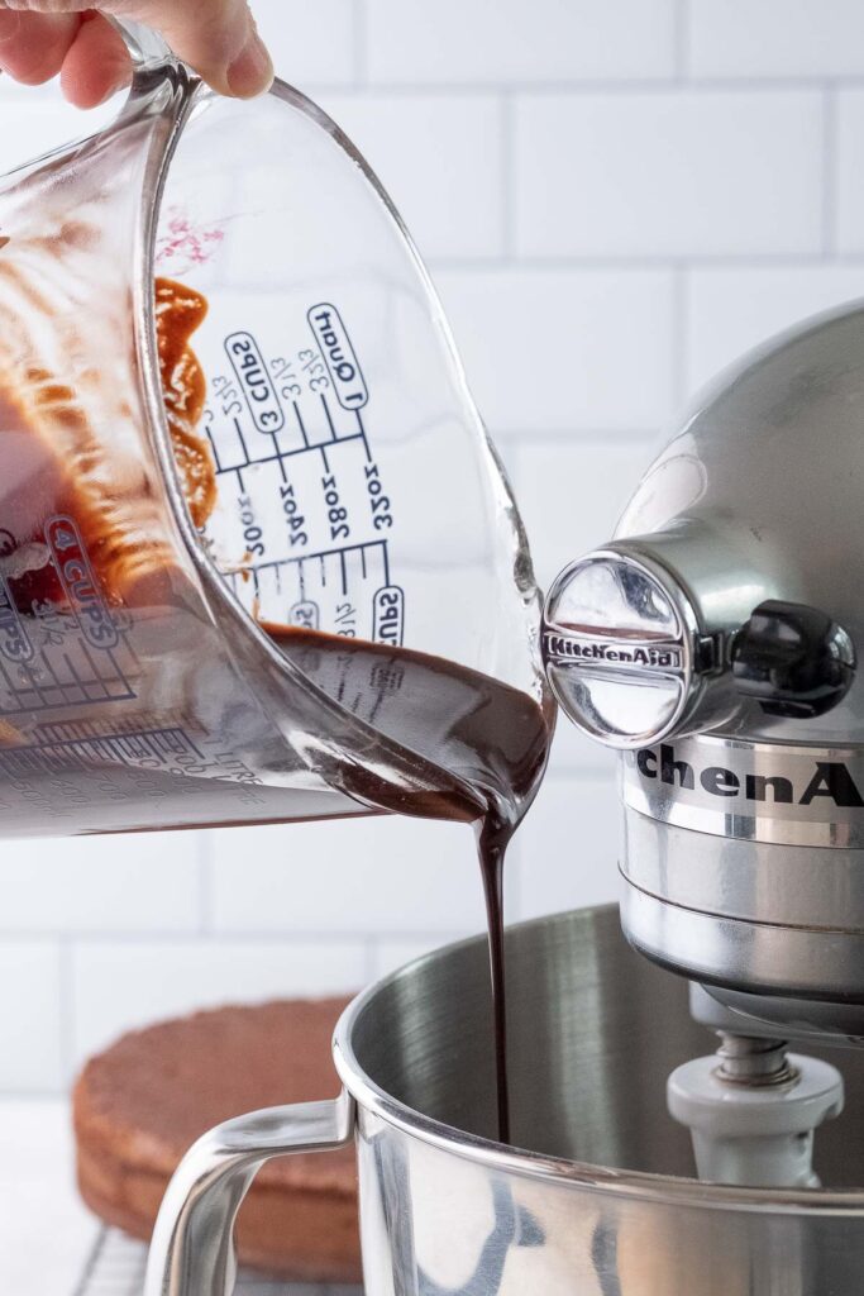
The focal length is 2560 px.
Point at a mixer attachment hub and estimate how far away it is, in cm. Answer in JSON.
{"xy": [754, 1111], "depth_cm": 76.4}
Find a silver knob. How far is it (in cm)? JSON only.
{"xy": [626, 648], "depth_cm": 66.7}
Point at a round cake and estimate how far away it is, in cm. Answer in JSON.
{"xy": [204, 1095], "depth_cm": 101.7}
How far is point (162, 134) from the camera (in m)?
0.721
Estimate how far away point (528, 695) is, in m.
0.816
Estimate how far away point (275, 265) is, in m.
0.840
